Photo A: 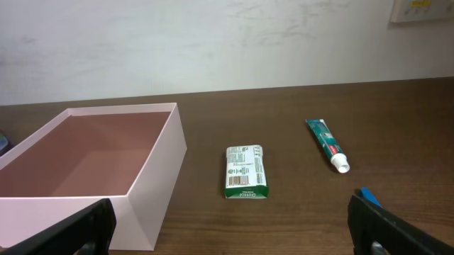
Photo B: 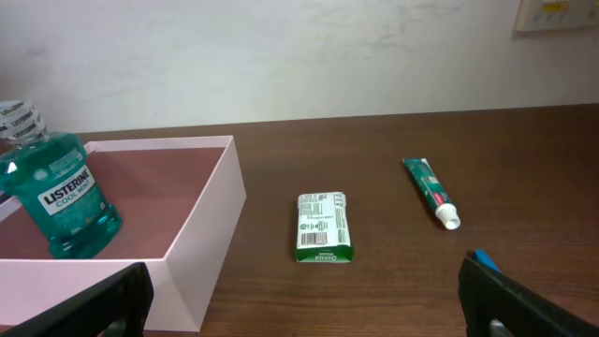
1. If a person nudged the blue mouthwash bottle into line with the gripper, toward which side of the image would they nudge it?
Right
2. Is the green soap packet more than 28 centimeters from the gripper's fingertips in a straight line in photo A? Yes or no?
No
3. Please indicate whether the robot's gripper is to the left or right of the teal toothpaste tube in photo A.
Left
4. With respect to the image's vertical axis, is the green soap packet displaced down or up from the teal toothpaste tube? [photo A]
Down
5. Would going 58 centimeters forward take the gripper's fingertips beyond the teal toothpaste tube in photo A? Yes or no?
Yes
